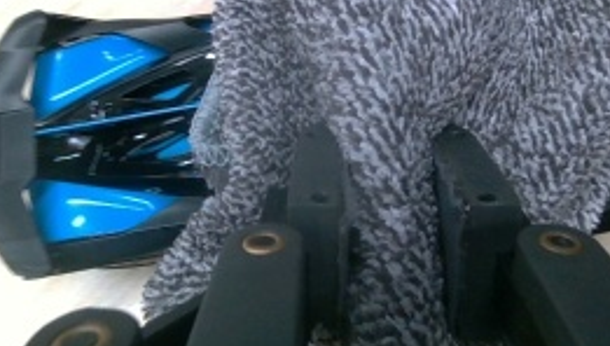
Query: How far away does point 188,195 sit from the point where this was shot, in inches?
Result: Roughly 4.6 inches.
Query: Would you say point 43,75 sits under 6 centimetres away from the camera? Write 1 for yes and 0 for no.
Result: 0
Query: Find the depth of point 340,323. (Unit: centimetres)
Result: Point 340,323 sits about 7.9 centimetres away.
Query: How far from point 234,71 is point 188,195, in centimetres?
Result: Approximately 3.2 centimetres.
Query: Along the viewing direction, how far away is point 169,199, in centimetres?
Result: 12.0 centimetres, roughly.
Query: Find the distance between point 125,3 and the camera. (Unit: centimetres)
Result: Point 125,3 sits about 17.0 centimetres away.
